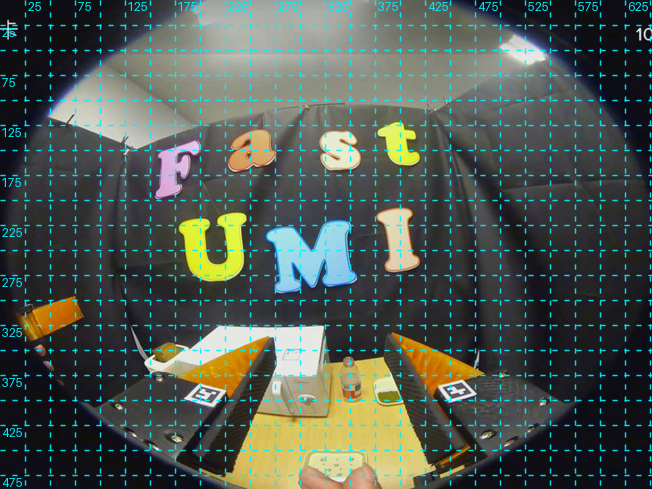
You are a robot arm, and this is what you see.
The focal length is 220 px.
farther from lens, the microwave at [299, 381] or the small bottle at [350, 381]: The small bottle
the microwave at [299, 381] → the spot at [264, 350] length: 38.7 centimeters
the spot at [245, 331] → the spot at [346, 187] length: 67.9 centimeters
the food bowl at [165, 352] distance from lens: 50.6 centimeters
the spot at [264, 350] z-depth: 12.1 centimeters
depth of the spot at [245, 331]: 61.6 centimeters
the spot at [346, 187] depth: 80.2 centimeters
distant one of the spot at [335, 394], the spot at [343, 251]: The spot at [343, 251]
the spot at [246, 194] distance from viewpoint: 77.7 centimeters
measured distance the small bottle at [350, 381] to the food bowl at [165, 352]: 62.4 centimeters
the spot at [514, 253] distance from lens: 57.5 centimeters
